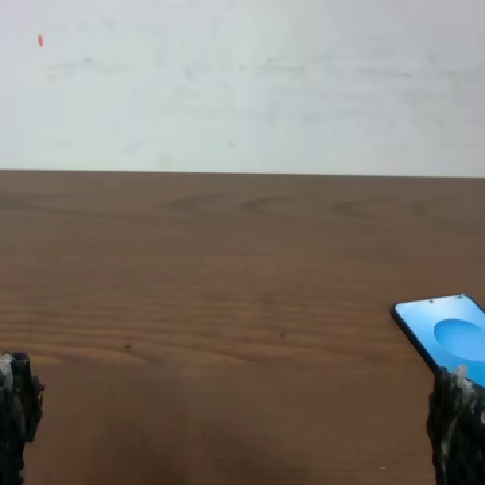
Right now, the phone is 12 inches from the gripper tips.
